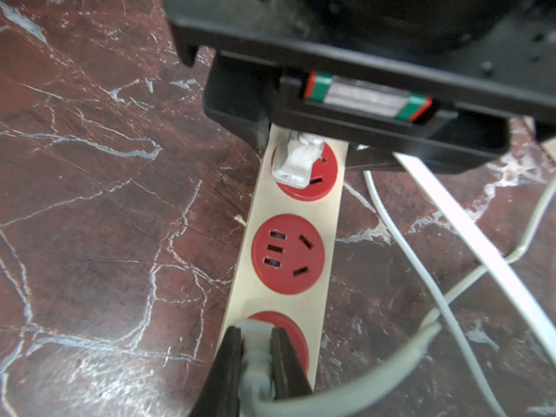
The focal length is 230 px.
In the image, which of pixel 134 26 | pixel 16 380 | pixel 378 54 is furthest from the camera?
pixel 134 26

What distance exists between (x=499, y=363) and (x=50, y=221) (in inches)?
11.62

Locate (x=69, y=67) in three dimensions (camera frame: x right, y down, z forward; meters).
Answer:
(-0.134, -0.084, 0.136)

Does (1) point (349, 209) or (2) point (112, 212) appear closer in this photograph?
(2) point (112, 212)

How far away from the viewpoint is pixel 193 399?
0.120 metres

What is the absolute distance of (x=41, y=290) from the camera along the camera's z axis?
0.363 ft

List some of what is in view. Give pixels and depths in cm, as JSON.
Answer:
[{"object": "white plug", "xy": [295, 162], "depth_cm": 11.1}, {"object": "power strip", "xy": [324, 216], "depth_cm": 12.6}, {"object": "grey plug", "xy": [254, 360], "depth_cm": 8.3}]

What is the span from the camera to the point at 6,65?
0.413ft

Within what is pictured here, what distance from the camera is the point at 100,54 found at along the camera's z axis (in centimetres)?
14.3

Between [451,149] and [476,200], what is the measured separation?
16.5 cm

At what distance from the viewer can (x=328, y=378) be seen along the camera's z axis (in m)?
0.142

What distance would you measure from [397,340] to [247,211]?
0.403 feet

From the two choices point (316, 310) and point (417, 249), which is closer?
point (316, 310)

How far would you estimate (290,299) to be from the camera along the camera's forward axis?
0.114 meters

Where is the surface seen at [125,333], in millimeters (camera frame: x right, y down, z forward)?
(-82, 62, 117)

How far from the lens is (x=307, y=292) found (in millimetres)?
117

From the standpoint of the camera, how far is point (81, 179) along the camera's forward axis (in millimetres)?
126

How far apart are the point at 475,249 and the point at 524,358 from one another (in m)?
0.172
